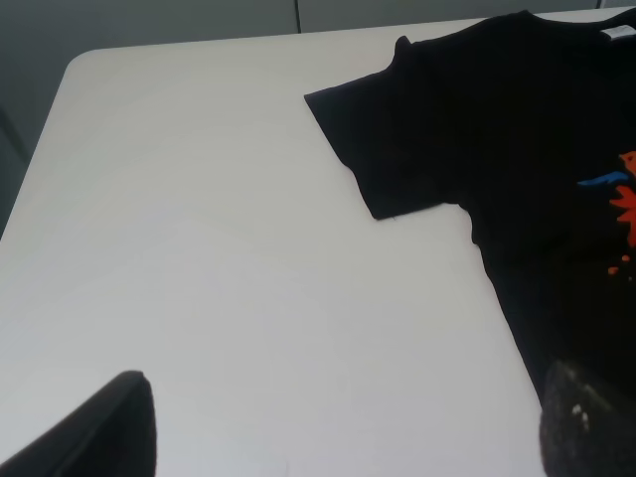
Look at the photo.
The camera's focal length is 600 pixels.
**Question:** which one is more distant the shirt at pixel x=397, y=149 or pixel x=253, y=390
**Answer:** shirt at pixel x=397, y=149

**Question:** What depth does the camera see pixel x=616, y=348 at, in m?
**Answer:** 0.39

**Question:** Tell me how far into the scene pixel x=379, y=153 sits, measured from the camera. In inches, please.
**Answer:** 20

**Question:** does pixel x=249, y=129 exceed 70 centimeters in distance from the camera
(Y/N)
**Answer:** N.

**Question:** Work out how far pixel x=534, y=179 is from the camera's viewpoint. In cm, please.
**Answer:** 49

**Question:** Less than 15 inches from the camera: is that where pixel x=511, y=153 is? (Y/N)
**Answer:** N.

